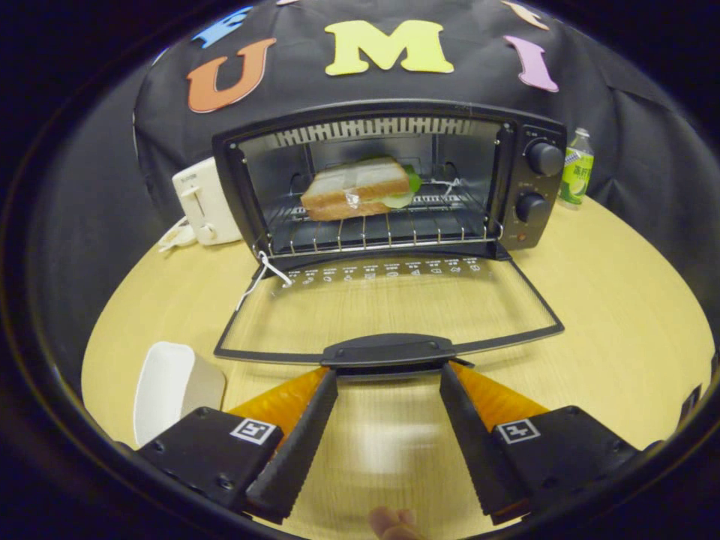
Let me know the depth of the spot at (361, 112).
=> 141 mm.
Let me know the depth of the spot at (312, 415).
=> 89 mm.
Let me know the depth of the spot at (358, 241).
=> 244 mm.
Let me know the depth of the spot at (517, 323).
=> 161 mm.
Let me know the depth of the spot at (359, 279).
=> 230 mm.
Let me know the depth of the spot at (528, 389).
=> 116 mm.
